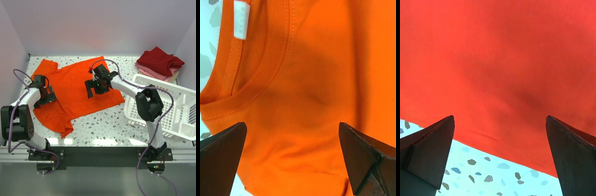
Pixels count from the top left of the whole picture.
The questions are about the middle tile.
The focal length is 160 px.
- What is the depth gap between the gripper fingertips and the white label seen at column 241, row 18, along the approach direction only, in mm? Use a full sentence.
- To be level with the white label seen at column 241, row 18, the gripper must still advance 53 mm.
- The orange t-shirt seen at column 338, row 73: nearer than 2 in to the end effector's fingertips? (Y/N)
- N.
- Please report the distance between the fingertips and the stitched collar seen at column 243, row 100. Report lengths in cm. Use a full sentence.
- The gap between the jaw tips and the stitched collar seen at column 243, row 100 is about 5.9 cm.
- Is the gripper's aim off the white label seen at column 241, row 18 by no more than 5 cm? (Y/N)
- N.
